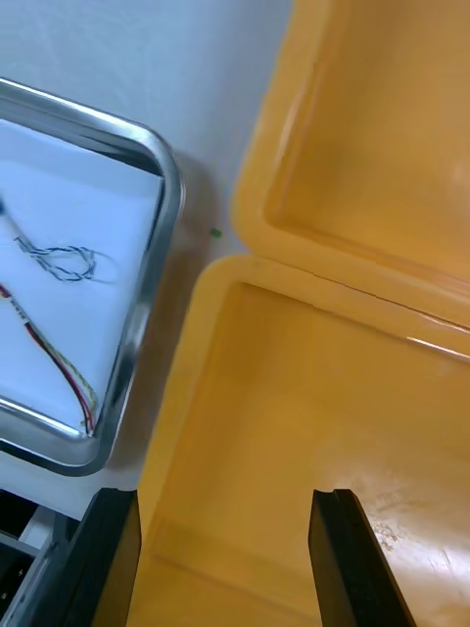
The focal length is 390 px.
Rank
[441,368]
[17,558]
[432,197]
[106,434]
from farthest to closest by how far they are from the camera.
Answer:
[17,558] > [106,434] > [441,368] > [432,197]

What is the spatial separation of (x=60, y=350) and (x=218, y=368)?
0.413 feet

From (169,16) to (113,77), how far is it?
51mm

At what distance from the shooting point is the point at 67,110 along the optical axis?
0.227 meters

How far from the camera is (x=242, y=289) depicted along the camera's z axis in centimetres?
26.7

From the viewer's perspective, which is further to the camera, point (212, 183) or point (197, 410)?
point (197, 410)

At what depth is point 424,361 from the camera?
0.859 feet

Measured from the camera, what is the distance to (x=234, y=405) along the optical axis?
291mm

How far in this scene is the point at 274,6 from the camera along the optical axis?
22.4cm

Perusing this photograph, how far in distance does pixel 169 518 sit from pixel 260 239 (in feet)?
0.849

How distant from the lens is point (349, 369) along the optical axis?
27.1 centimetres

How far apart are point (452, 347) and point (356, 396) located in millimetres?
93

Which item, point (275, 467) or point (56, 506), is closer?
point (275, 467)

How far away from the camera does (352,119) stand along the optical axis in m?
0.232

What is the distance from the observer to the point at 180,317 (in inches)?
11.16

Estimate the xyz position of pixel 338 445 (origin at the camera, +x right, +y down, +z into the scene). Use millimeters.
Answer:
(83, 98, 286)

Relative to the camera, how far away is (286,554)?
318 millimetres

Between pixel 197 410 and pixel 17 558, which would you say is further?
pixel 17 558

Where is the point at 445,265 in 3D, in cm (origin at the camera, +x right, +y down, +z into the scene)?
(13.9, -3.1, 24.5)

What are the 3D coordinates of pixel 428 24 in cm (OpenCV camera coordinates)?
(11.3, -16.2, 21.5)

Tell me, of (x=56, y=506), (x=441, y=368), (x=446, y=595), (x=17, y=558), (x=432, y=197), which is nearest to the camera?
(x=432, y=197)

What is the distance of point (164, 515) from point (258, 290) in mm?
212

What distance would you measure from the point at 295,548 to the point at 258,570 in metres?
0.041
